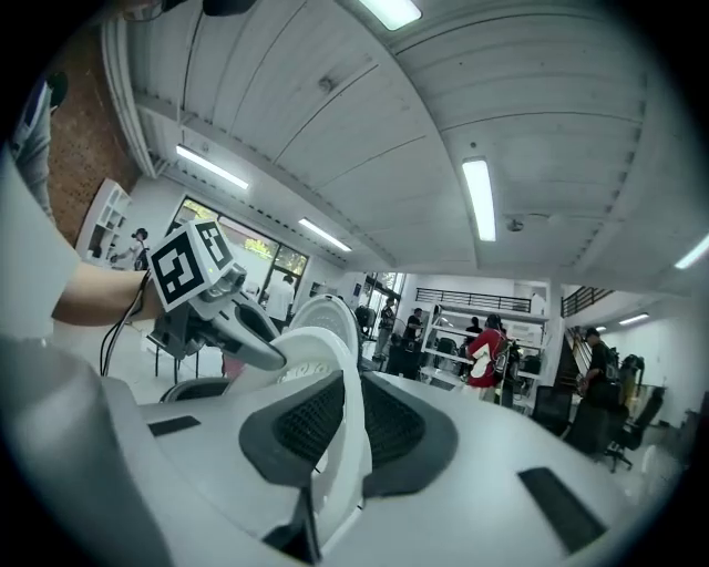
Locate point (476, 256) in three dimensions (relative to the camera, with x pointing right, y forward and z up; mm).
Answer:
(2172, 2544, 577)

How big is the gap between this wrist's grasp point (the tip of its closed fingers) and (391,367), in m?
2.435

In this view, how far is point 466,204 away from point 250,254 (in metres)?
4.462

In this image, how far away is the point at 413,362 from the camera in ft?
6.975

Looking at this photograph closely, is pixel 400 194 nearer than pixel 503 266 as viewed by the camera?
Yes

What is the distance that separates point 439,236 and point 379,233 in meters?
1.099

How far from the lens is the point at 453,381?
215.6 centimetres

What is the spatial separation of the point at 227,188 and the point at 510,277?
5.907m

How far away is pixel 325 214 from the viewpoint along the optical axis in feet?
8.699

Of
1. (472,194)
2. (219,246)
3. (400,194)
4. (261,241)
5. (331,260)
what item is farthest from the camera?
(331,260)

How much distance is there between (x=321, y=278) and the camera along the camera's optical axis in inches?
195.54

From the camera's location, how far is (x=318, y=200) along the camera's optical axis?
251.4 cm

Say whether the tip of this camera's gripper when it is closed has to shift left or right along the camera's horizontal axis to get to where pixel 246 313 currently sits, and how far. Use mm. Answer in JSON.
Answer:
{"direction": "left", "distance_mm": 141}

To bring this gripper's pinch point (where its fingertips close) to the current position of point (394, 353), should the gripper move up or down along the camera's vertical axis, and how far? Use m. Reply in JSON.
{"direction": "down", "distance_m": 0.855}

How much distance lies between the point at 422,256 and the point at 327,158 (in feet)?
8.650

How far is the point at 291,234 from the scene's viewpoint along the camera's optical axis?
4.144m

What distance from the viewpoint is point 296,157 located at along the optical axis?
1755mm

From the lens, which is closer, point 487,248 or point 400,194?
point 400,194

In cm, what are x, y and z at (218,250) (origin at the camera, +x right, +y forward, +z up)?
(-15.8, 16.2, 4.5)

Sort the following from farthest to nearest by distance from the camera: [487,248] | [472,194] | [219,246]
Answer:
[487,248] → [472,194] → [219,246]

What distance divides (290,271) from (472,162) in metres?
4.513

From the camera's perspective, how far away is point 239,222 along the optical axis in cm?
344.0

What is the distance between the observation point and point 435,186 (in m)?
1.646

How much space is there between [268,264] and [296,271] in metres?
0.815

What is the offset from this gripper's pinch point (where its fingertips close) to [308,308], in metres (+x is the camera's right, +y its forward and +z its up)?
(-0.108, 0.308, 0.004)

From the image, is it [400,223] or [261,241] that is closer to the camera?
[400,223]

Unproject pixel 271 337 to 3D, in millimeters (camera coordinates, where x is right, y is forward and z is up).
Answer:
(-119, 224, -70)
